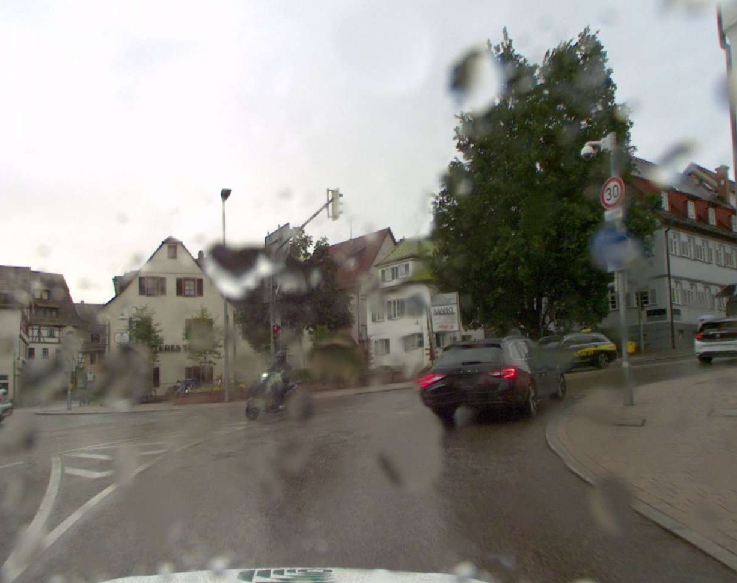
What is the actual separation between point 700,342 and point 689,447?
16223mm

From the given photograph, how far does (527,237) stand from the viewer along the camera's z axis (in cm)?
3117

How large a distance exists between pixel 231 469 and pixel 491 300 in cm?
2699

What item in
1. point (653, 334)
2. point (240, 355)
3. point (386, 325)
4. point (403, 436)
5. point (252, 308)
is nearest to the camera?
point (403, 436)

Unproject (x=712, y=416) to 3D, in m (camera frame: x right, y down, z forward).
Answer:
(5.01, 1.88, 9.52)

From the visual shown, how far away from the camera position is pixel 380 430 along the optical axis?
33.2 feet

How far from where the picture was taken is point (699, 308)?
38.9m

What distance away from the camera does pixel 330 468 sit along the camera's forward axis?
23.1 ft

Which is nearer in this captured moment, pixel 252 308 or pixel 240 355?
pixel 252 308

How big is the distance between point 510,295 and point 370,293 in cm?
2273

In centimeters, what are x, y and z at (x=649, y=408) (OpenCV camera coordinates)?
(466, 201, 1069)

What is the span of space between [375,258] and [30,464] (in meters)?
57.7

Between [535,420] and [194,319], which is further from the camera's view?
[194,319]

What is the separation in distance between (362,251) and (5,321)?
124 ft

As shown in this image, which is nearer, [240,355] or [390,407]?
[390,407]

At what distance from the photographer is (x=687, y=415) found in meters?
9.81

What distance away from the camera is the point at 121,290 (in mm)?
37278

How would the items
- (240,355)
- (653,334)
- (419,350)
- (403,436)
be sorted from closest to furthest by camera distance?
(403,436) < (653,334) < (240,355) < (419,350)

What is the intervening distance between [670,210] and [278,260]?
1086 inches

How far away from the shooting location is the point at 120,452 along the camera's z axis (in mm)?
8564

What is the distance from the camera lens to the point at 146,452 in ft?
27.9

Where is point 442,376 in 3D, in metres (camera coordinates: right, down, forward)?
(1.19, 1.47, 10.35)

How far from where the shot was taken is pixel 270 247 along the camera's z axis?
73.7 feet
